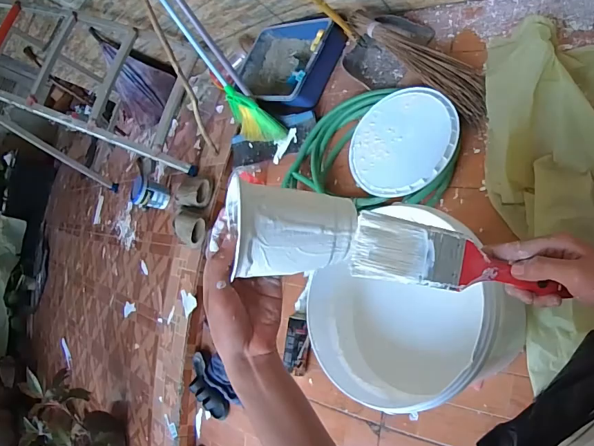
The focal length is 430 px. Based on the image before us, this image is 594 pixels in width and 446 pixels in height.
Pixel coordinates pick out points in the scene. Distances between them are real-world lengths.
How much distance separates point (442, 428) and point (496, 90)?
79.6 centimetres

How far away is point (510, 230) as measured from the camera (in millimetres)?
844

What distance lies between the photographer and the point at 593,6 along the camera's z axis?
0.835 meters

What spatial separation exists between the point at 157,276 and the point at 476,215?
129.4cm

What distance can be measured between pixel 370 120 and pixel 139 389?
4.592ft

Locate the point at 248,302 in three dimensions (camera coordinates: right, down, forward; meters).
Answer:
(-0.049, 0.075, 0.408)

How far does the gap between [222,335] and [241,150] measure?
1.205 meters

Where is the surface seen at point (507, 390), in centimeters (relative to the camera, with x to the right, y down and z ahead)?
(42.6, 35.1, 75.5)

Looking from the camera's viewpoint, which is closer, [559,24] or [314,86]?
[559,24]

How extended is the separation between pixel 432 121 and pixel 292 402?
806 mm

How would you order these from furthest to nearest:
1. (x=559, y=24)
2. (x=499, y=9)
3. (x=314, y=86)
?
(x=314, y=86)
(x=499, y=9)
(x=559, y=24)

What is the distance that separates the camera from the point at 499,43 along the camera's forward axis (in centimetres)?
96.7

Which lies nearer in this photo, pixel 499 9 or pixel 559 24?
pixel 559 24

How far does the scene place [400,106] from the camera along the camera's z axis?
1067 millimetres

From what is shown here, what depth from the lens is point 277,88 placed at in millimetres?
1533

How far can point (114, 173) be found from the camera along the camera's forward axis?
95.45 inches

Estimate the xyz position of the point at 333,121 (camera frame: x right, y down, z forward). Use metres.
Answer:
(0.095, -0.301, 1.245)

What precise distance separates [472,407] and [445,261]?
0.633 m

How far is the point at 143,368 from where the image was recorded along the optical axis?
5.453 ft

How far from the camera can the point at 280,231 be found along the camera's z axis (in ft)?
1.094

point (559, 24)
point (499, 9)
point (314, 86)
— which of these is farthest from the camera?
point (314, 86)

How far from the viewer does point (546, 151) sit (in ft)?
2.585
